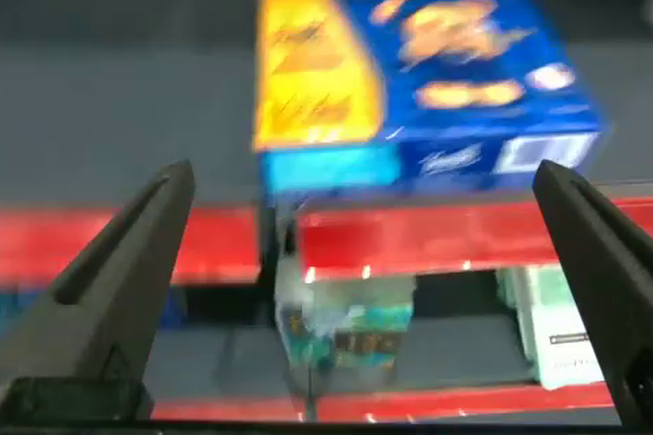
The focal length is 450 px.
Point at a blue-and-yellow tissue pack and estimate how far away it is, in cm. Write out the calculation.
Location: (417, 76)
Edges: (256, 90), (572, 68)
Size in pixels = √((572 - 256)² + (90 - 68)²) = 317 px
True size ≈ 15.4 cm
Depth = focal length · true size / size in pixels = 450 · 15.4 / 317 = 21.9 cm
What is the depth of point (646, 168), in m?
0.250
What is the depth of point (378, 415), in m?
0.569
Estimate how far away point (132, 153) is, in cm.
24.8
